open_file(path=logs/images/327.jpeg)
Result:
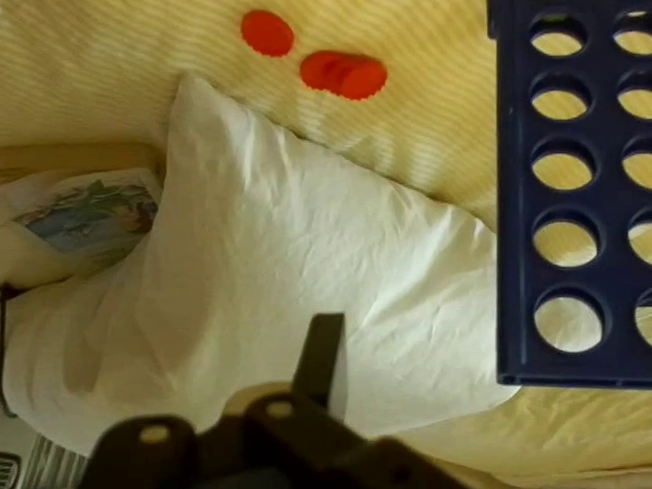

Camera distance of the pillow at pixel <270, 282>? 0.488 m
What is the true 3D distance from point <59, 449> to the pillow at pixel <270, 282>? 0.816 m
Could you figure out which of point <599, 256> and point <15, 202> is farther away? Point <15, 202>
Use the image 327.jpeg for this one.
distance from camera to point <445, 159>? 0.531 m
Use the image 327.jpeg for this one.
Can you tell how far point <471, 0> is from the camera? 0.386 m
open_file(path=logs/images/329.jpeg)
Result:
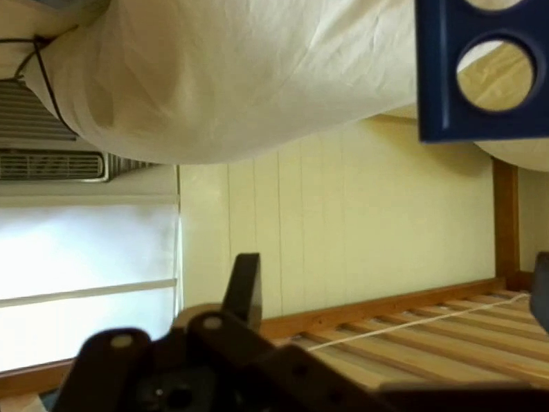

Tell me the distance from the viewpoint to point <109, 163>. 1.148 m
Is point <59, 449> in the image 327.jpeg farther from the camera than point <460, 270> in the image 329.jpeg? No
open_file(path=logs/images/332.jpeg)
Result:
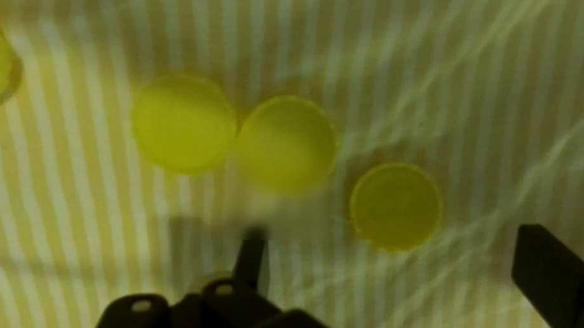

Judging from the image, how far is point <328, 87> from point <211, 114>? 0.037 m
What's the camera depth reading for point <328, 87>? 0.148 m
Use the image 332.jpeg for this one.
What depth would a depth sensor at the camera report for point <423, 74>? 0.148 m
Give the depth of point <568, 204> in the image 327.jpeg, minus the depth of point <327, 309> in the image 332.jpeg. 0.078 m
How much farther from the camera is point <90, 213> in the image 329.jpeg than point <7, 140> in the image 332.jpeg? 0.986 m
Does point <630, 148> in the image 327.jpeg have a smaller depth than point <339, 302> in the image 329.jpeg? Yes
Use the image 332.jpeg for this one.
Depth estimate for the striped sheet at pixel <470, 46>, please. 0.145 m
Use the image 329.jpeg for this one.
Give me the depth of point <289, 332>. 1.419 m
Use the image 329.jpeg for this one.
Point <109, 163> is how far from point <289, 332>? 0.661 m
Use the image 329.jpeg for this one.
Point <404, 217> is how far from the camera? 1.701 m
